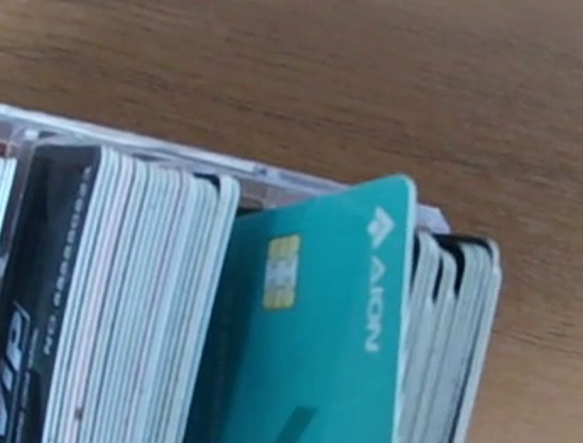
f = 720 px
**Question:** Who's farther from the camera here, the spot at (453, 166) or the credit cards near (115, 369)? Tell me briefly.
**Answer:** Looks like the spot at (453, 166).

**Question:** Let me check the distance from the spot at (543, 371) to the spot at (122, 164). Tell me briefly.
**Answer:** roughly 0.124 m

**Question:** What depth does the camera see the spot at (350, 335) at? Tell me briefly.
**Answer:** Depth: 0.088 m.

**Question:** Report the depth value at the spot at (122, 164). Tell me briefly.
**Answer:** About 0.093 m from the camera.

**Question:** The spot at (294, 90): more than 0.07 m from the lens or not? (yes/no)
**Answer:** yes

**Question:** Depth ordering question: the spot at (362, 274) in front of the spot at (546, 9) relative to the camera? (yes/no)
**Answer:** yes

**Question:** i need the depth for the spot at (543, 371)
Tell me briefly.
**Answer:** 0.170 m.

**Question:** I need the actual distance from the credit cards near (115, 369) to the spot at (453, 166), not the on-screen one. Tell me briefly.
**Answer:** About 0.103 m.

